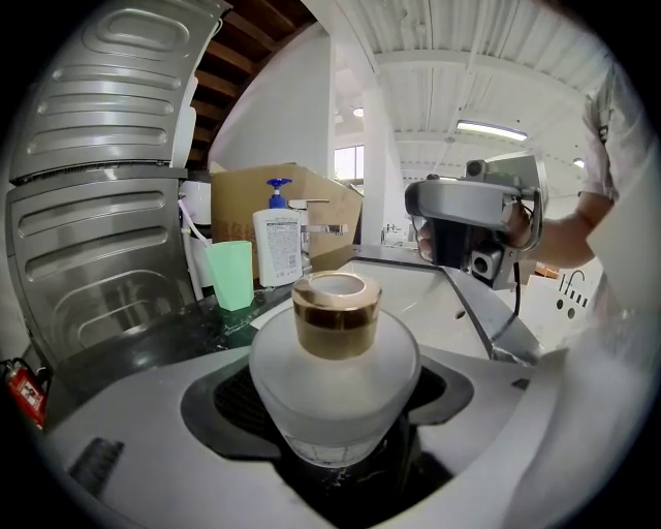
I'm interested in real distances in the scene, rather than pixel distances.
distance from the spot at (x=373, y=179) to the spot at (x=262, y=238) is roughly 1682 mm
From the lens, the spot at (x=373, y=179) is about 1560 mm away.
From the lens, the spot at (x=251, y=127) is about 1065 mm away.
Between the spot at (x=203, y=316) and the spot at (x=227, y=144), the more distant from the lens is the spot at (x=227, y=144).
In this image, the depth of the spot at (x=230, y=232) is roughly 538 mm.
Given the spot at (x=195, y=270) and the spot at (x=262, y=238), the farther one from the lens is the spot at (x=195, y=270).
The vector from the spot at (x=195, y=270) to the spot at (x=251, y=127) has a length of 1462 mm.
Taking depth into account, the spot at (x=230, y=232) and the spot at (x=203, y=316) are 451 mm apart.
